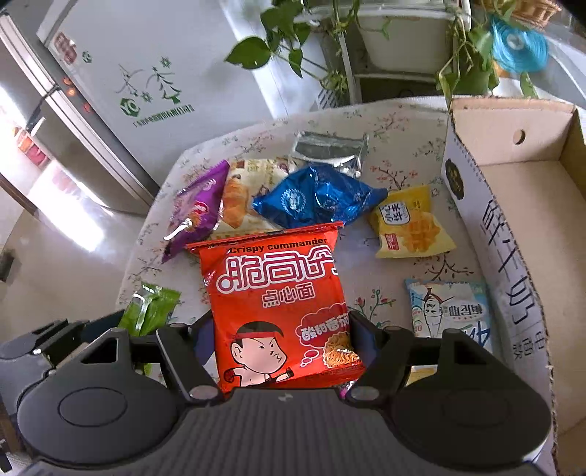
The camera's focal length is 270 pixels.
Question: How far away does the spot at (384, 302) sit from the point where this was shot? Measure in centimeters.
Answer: 20.1 cm.

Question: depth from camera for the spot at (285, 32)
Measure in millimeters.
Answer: Roughly 255 mm from the viewpoint.

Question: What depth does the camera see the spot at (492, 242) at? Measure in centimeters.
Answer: Depth: 15.5 cm.

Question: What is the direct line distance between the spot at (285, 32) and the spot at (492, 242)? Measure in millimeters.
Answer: They're about 318 mm apart.

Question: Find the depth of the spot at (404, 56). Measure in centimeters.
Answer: 43.2 cm.

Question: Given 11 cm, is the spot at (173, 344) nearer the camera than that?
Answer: yes

